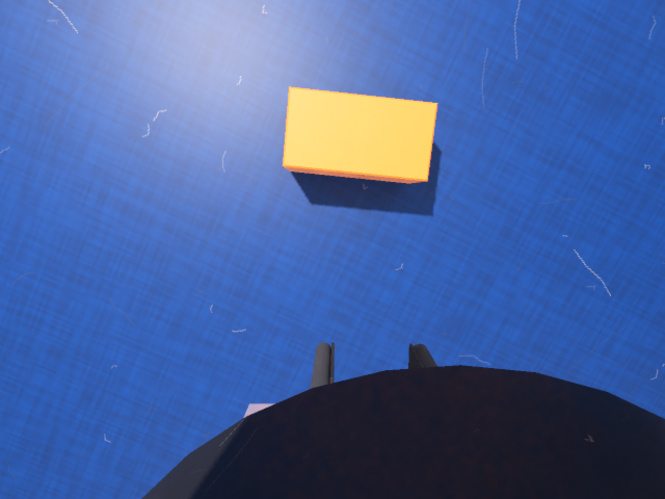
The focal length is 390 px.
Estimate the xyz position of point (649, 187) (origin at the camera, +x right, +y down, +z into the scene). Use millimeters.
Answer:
(206, -40, 257)

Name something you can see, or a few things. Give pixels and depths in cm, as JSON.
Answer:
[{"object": "block", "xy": [358, 135], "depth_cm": 20.2}]

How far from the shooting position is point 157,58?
0.783 feet

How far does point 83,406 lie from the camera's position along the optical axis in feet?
0.88

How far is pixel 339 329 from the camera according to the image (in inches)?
10.44

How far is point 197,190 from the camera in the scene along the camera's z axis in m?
0.25

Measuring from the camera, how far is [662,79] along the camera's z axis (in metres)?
0.25

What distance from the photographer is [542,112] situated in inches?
9.78

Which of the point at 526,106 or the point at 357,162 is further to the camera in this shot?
the point at 526,106

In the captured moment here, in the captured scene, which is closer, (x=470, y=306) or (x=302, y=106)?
(x=302, y=106)

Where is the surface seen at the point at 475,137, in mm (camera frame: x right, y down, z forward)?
(90, -71, 250)

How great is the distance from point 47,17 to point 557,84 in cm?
31.2

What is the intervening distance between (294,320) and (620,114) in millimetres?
247

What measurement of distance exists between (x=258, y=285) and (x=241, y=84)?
0.413 feet

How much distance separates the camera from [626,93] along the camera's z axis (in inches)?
9.76

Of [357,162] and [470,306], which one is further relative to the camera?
[470,306]

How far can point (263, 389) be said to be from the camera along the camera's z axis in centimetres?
27.0

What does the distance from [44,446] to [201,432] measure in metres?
0.11
